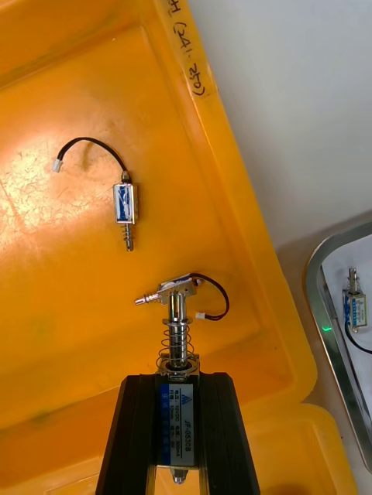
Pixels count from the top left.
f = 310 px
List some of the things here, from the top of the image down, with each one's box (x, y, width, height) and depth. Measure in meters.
1. yellow plastic bin: [0, 0, 355, 495]; 0.224 m
2. metal tray: [305, 222, 67, 250]; 0.237 m

